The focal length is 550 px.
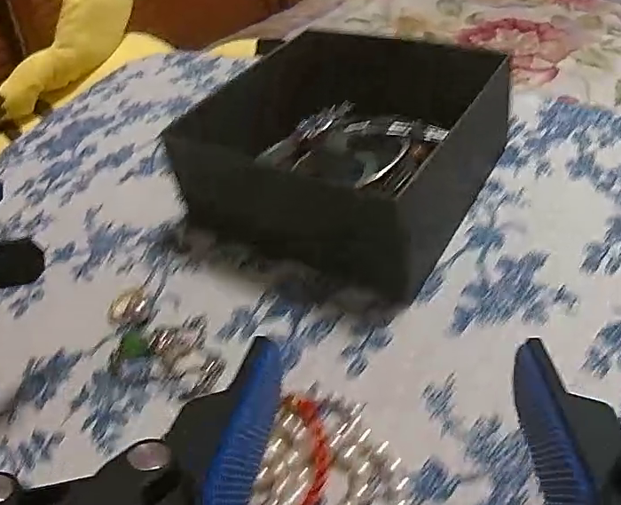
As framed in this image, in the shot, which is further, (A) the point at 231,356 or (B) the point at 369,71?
(B) the point at 369,71

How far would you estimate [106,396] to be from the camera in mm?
215

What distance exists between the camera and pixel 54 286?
271 millimetres

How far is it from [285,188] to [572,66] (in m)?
0.923

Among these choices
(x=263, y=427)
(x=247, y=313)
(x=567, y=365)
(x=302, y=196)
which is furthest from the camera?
(x=247, y=313)

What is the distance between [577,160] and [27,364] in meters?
0.300

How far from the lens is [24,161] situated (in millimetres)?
388

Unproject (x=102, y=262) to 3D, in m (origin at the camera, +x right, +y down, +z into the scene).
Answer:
(-0.112, 0.006, 0.278)

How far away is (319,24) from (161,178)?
91.8cm

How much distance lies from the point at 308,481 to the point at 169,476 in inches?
4.14

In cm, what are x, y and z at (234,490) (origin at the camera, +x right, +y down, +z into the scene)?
(-1.3, 3.8, 8.2)

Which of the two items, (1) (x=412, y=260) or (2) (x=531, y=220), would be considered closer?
(1) (x=412, y=260)

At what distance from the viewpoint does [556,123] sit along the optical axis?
29.2 cm

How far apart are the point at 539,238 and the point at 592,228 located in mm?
27

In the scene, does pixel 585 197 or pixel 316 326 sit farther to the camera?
pixel 585 197

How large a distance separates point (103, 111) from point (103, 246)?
7.15 inches

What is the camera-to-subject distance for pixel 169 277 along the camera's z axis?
0.851ft

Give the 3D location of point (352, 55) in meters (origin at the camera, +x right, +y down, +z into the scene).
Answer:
(0.022, -0.113, 0.300)

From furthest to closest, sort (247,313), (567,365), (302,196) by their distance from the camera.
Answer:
(247,313), (302,196), (567,365)

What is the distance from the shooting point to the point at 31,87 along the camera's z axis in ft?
2.007

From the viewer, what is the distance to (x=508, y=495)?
154 millimetres

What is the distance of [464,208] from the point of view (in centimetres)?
24.3

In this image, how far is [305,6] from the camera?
1.235 m
